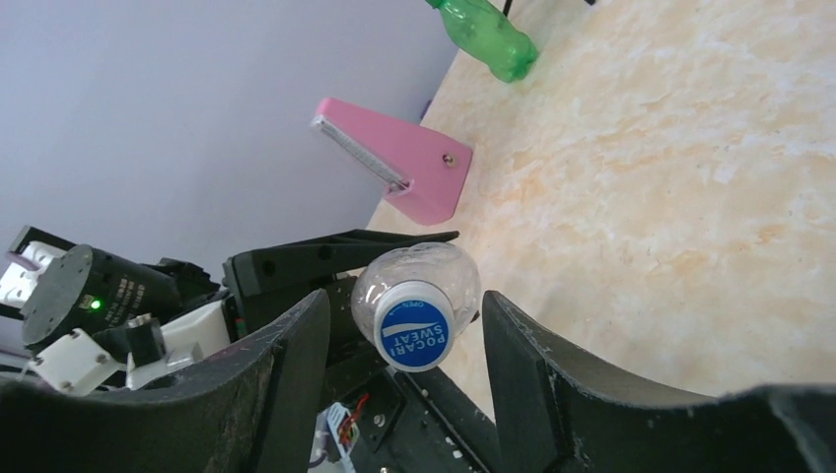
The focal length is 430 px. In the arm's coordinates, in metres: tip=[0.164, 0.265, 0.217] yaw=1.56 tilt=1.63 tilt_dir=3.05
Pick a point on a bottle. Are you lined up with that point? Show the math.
Bottle: pixel (416, 296)
Where the gripper would land if it went straight down: (422, 305)
Offset right in the image ~ -0.001 m
Offset up in the image ~ 0.004 m
Image right, in the arm's axes = (cos(yaw), sin(yaw)) = (cos(1.56), sin(1.56)) = (0.011, 1.000)
Image up, in the arm's axes = (-sin(yaw), cos(yaw)) = (-1.000, 0.011)
Move = offset right * image right + offset up * image up = -0.001 * (0.011, 1.000) + 0.004 * (-1.000, 0.011) = (-0.004, -0.001) m
Target = tip + move = (0.164, 0.265) + (-0.004, -0.001) = (0.160, 0.264) m
Length of the move = sqrt((-0.004)**2 + (-0.001)**2) = 0.004 m
Lined up (within 0.02 m)? 0.004 < 0.02, so yes
